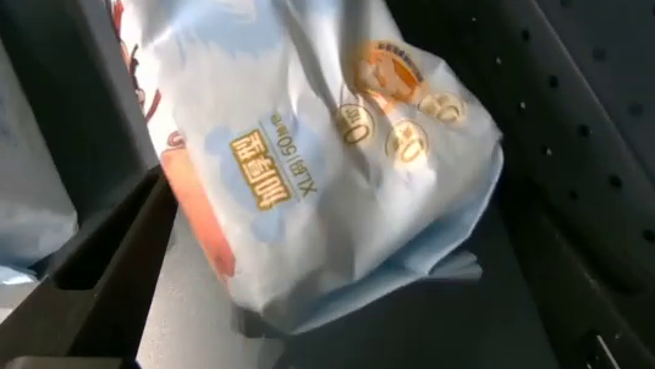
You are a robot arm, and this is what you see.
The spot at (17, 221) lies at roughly 0.14 m from the camera.
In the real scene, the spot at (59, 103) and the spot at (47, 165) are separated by 0.04 m, point to point.
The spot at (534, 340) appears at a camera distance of 0.19 m.
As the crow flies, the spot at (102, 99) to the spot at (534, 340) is 0.23 m.
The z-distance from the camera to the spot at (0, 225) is 0.13 m.
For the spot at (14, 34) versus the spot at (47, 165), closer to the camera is the spot at (47, 165).
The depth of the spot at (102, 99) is 0.19 m.
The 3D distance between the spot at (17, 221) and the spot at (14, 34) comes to 0.11 m.
